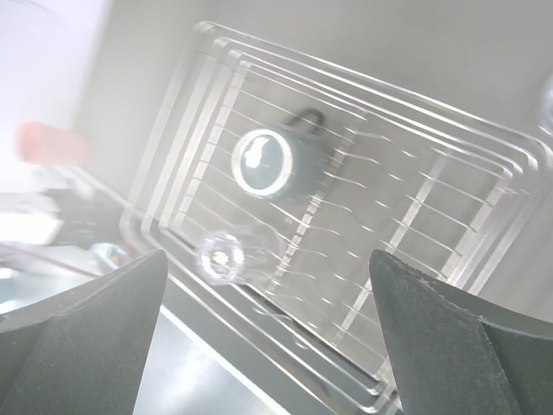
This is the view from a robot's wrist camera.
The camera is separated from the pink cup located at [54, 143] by 607 mm.
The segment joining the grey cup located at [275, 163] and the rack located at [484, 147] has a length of 232 mm.
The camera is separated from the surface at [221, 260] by 400 mm.
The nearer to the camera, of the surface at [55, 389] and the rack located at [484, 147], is the surface at [55, 389].
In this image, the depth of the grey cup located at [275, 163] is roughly 363 mm.
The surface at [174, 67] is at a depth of 583 mm.
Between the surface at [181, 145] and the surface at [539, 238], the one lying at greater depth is the surface at [181, 145].
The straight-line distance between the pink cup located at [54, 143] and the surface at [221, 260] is 435 mm.
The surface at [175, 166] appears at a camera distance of 579 mm.
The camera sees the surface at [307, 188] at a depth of 386 mm.
